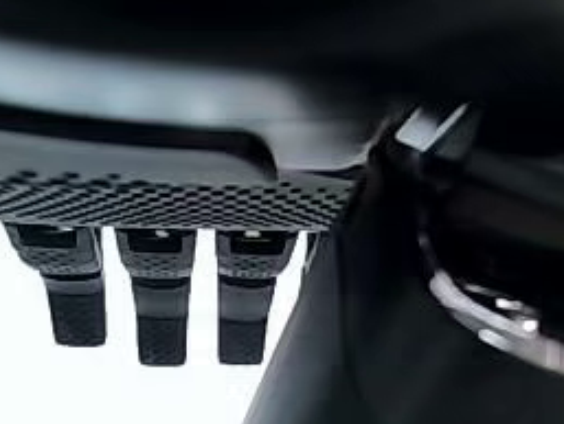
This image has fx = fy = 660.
<question>Roughly how far is point 400,376 from point 361,328 in the actual scene in millimetres? Number only.</question>
<answer>6</answer>
<question>camera to point 376,244 distance pls
Give it in millimetres. Number only.</question>
<answer>63</answer>
<question>Let me know the depth of point 400,376. Give it in millimetres. Number only.</question>
<answer>60</answer>
<question>Range to point 246,168 in millimetres? Number only.</question>
<answer>66</answer>
<question>From the camera, how far is point 266,190 in millimetres? Number only.</question>
<answer>75</answer>
